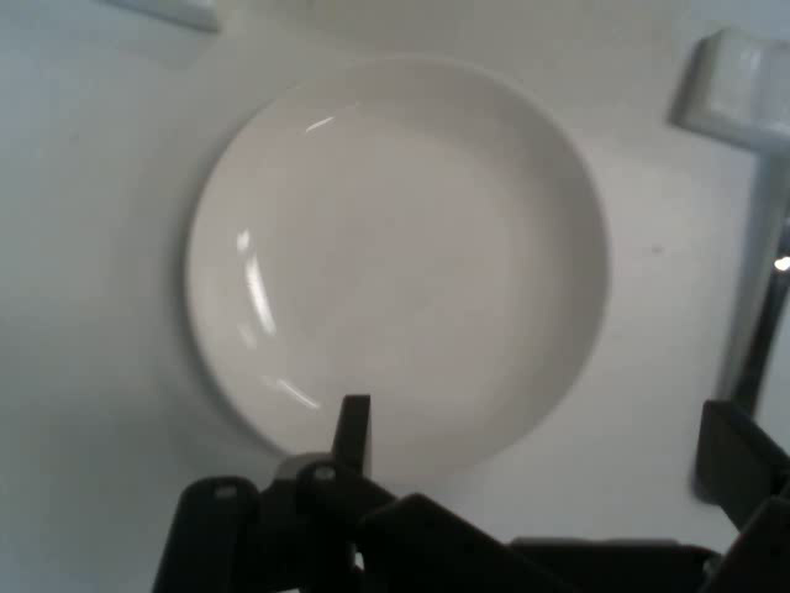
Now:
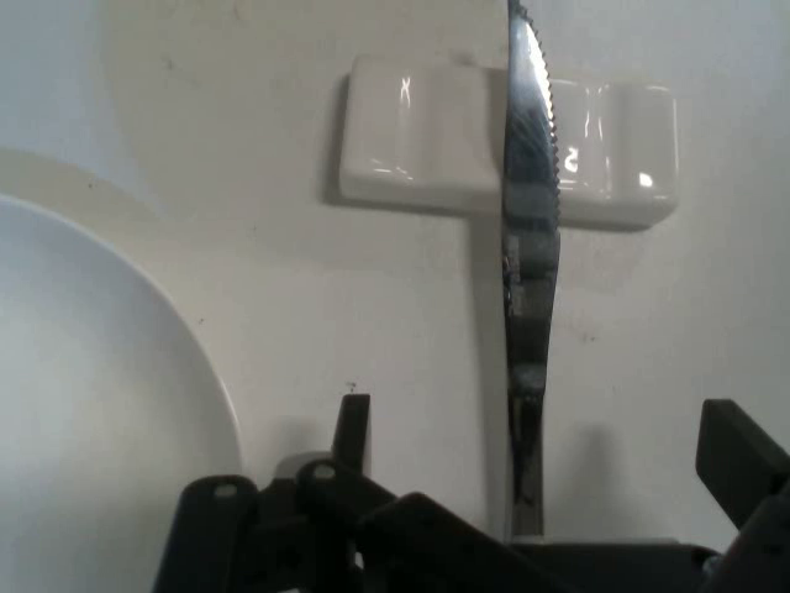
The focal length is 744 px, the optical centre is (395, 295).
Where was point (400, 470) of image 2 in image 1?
[681, 309]
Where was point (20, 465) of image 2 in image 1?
[453, 249]
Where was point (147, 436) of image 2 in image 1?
[533, 249]
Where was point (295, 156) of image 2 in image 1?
[656, 88]
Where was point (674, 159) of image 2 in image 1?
out of view
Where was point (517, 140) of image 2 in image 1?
out of view
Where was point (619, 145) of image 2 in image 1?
out of view
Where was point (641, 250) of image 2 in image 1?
out of view
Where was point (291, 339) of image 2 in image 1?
[628, 209]
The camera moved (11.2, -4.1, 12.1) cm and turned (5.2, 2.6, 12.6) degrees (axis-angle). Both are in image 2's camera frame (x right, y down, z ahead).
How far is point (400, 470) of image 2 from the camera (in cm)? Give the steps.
Match in image 1: (681, 309)
Lens distortion: small
With the camera's turn undone = (681, 309) rotated by (-5.2, -2.6, -12.6) degrees = (647, 317)
Shift in x = 647 - 400 = 247 px
Pixels from centre = 647 - 395 = 252 px
Depth = (focal length * move right - pixels from centre * move ahead) / shift = (744 * 11.2 - 252 * 12.1) / 247 = (8332.8 - 3049.2) / 247 = 5283.6 / 247 = 21.4 cm
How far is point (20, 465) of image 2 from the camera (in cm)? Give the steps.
Match in image 1: (453, 249)
Lens distortion: small
With the camera's turn undone = (453, 249) rotated by (-5.2, -2.6, -12.6) degrees = (415, 308)
Shift in x = 415 - 20 = 395 px
Pixels from centre = 415 - 395 = 20 px
Depth = (focal length * move right - pixels from centre * move ahead) / shift = (744 * 11.2 - 20 * 12.1) / 395 = (8332.8 - 242) / 395 = 8090.8 / 395 = 20.5 cm
